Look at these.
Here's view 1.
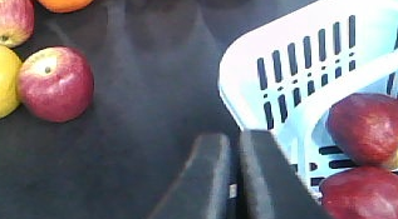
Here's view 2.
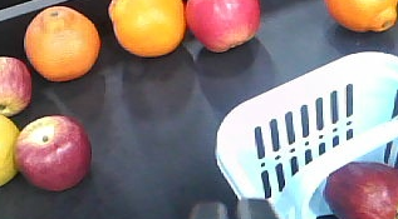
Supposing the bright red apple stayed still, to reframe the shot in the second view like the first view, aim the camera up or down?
Down.

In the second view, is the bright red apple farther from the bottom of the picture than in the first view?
No.

